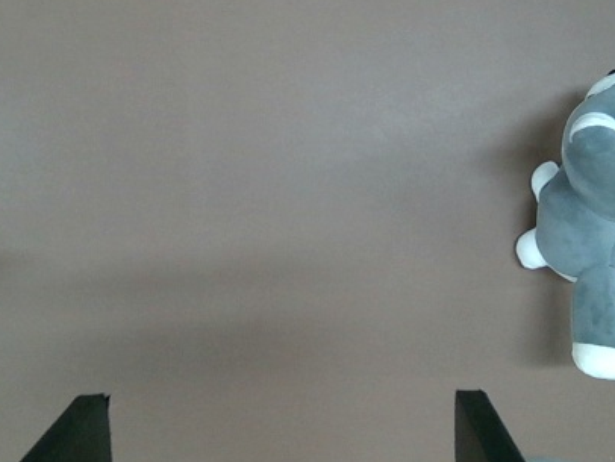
What is the true 3D distance from the point at (185, 291) to the point at (356, 68) in mm?

295

i need the depth for the point at (549, 396)
I need it in mm.

630

Does the point at (194, 433) sit beyond the 1000 mm mark from the camera? True or false?

False.

Tell me the distance from the camera to the point at (185, 291). I need it in mm.

629

which is deeper the point at (573, 179) or the point at (11, 29)

point at (11, 29)

How far away from the viewer does the point at (356, 68) sit in mm?

599

If I'm looking through this camera, how far away is the point at (168, 111) in mm?

609

